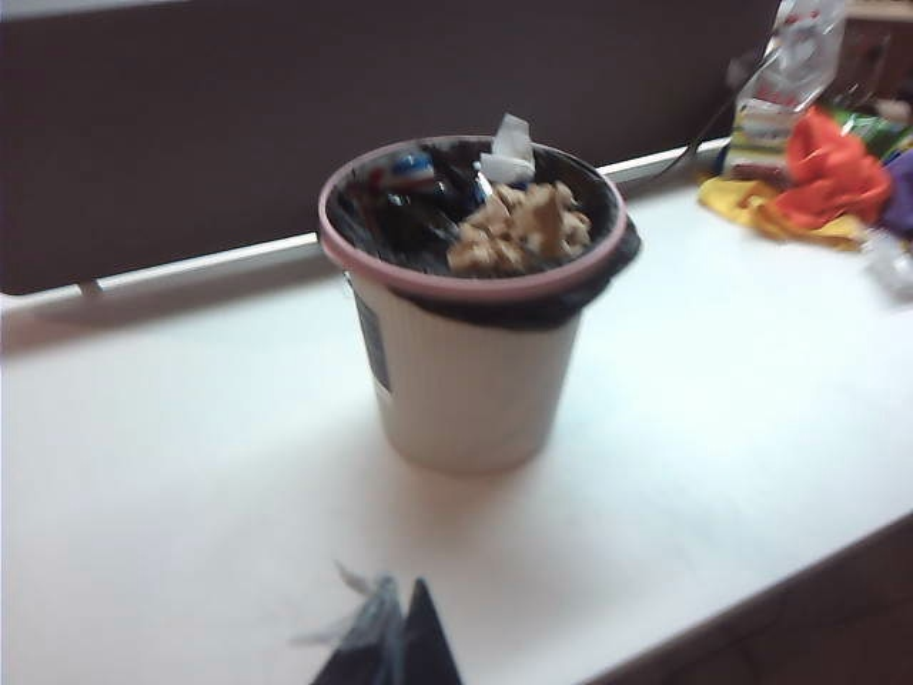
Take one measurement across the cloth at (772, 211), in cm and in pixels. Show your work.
Physical span ≈ 24.8 cm
Endpoints: (701, 185), (859, 244)
Span in the image = √((859 − 701)² + (244 − 185)²) = 169 px
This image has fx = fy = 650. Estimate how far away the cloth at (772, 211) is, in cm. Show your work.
Distance from the camera = focal length × physical span / span in the image = 650 × 24.8 / 169 = 95.4 cm
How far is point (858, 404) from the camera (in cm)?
72.9
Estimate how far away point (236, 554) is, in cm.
58.2
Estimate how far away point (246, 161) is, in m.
0.825
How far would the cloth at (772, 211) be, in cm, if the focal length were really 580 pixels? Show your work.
Distance from the camera = focal length × physical span / span in the image = 580 × 24.8 / 169 = 85.1 cm
